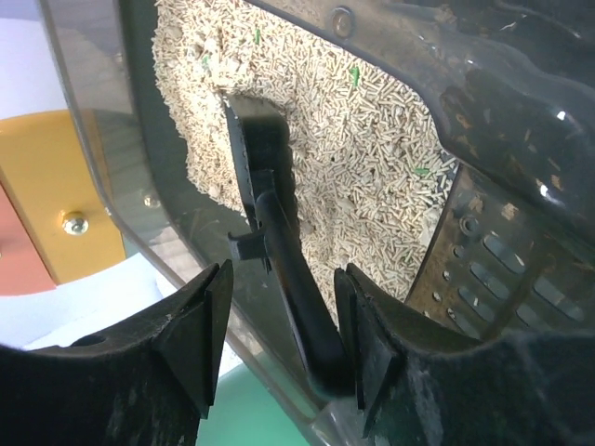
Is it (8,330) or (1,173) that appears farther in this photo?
(8,330)

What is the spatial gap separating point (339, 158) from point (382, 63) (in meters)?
0.121

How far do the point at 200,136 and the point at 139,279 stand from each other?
677mm

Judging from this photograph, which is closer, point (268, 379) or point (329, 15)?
point (329, 15)

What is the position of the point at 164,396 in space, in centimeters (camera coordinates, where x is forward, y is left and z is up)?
(8.5, 3.2, -4.0)

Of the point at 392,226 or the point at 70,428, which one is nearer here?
the point at 70,428

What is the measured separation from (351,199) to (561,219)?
0.141 metres

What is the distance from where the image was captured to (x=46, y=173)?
0.305 metres

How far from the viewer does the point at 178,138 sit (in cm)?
34.4

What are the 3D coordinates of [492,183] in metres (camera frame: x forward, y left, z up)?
(0.083, -0.044, 0.010)

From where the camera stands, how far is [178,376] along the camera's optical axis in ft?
0.307

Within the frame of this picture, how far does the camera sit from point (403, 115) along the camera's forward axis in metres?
0.174

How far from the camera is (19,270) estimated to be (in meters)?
0.359

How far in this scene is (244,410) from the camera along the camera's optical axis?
0.253 metres

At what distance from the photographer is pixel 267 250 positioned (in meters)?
0.156

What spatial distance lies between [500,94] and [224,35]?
0.226m

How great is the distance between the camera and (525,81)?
0.216 ft

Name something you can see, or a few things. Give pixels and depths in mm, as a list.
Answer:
- litter box [138,111]: 312 mm
